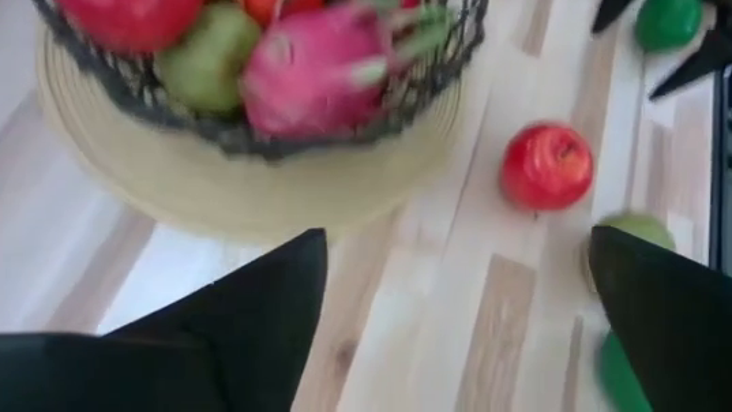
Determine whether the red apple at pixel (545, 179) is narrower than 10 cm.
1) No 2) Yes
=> 2
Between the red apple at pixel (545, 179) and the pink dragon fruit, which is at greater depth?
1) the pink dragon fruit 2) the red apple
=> 2
